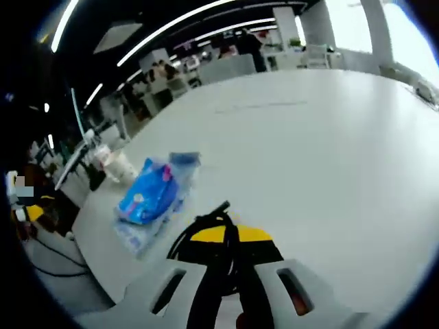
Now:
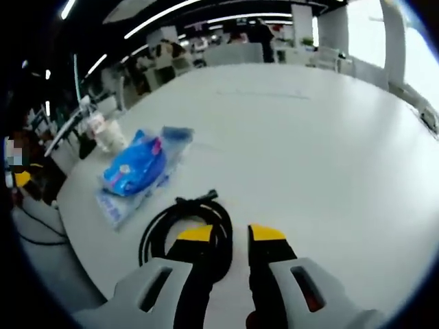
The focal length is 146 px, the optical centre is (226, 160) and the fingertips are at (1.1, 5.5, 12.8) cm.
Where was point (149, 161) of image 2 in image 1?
[161, 188]
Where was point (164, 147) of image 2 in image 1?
[174, 173]
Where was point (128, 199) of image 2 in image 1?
[146, 226]
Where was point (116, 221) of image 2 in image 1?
[137, 248]
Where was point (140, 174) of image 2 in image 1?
[155, 202]
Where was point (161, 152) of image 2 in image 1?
[172, 178]
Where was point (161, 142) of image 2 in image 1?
[171, 168]
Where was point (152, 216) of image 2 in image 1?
[173, 240]
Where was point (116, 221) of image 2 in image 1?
[137, 249]
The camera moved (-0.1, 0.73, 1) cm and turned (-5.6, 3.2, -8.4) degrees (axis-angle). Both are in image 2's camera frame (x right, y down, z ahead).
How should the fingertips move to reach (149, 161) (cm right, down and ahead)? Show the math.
Match in image 1: (161, 188)
Lens distortion: small
With the camera's turn undone = (161, 188) rotated by (5.6, -3.2, 8.4) degrees = (149, 164)
Shift in y = 164 - 161 = 3 px, too small to triangulate
Depth by eye ~ 22.6 cm
Right of the camera ~ -13.3 cm
Down from the camera ~ 0.1 cm
Offset = (right, down, depth) - fingertips = (-13.3, 0.1, 22.6) - (1.1, 5.5, 12.8) = (-14.4, -5.4, 9.8) cm
Would the fingertips close on that exact spot? no
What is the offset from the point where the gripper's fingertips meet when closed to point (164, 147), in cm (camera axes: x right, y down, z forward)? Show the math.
Match in image 1: (174, 173)
Lens distortion: small
With the camera's turn undone = (174, 173) rotated by (5.6, -3.2, 8.4) degrees = (164, 150)
Shift in y = 150 - 147 = 3 px, too small to triangulate
Depth by eye ~ 25.7 cm
Right of the camera ~ -11.8 cm
Down from the camera ~ -2.4 cm
Offset = (right, down, depth) - fingertips = (-11.8, -2.4, 25.7) - (1.1, 5.5, 12.8) = (-12.9, -7.9, 12.9) cm
Would the fingertips close on that exact spot? no
